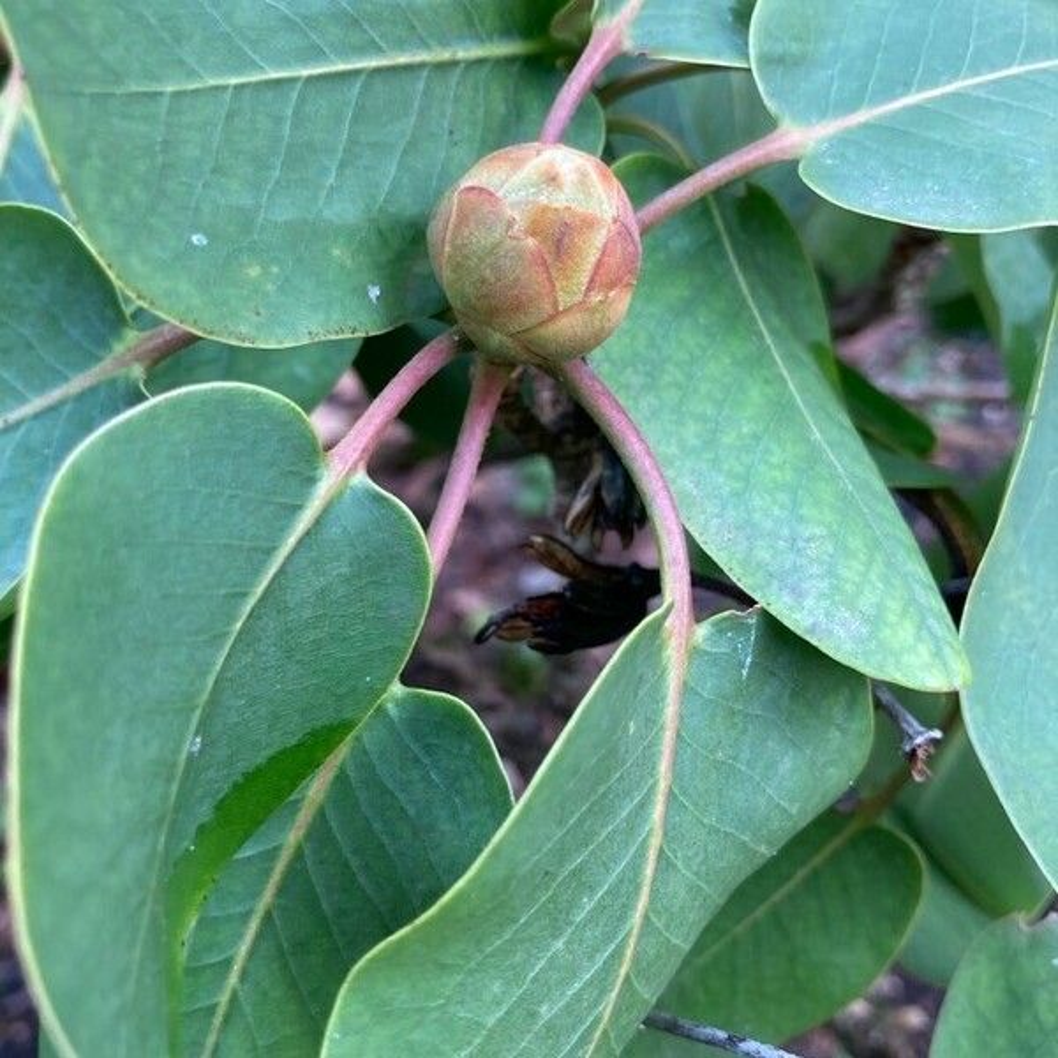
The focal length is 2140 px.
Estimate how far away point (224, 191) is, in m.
0.20
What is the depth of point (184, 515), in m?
0.19
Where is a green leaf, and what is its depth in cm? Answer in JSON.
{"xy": [186, 681], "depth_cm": 19.0}
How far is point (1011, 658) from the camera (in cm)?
22.6
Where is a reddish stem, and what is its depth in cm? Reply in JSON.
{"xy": [648, 494], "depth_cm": 21.6}
